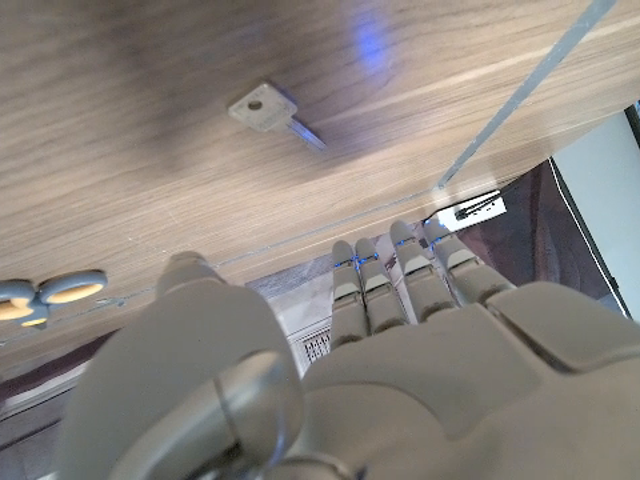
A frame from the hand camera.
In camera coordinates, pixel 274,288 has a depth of 0.68 m.
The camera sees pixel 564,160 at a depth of 1.29 m.
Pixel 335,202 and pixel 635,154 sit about 1.79 m from each other.
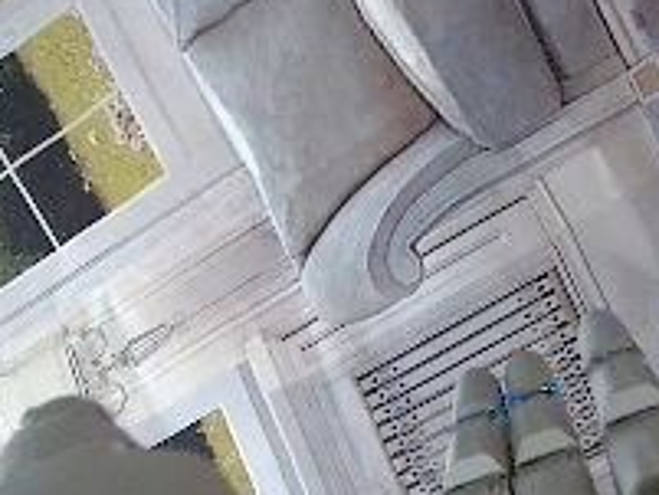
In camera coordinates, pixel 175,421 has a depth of 0.67 m.
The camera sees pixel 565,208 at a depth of 0.57 m.
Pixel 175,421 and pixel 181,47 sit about 0.30 m from each other.
